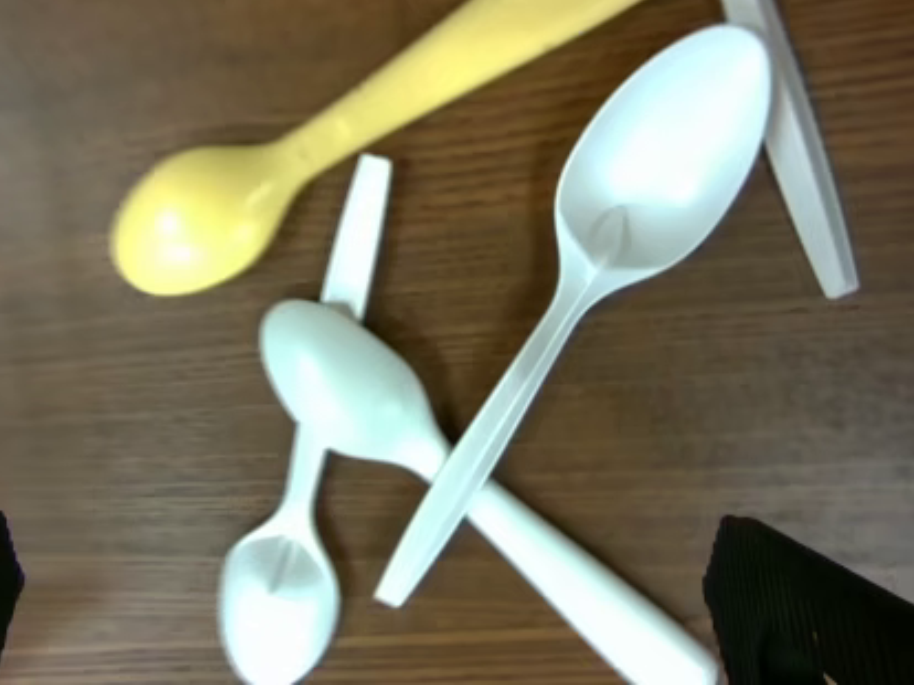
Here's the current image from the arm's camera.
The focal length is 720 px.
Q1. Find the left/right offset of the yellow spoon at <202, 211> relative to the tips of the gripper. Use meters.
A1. Maybe 0.040 m to the left.

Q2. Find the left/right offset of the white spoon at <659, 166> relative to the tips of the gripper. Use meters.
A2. Maybe 0.068 m to the right.

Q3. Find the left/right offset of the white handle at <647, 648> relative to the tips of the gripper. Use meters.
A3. Maybe 0.078 m to the right.

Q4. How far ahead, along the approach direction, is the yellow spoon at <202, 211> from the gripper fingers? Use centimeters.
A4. Roughly 9.8 cm.

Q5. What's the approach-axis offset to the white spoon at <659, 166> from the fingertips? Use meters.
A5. 0.089 m from the fingertips.

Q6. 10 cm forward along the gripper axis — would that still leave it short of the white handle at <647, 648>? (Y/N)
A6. N.

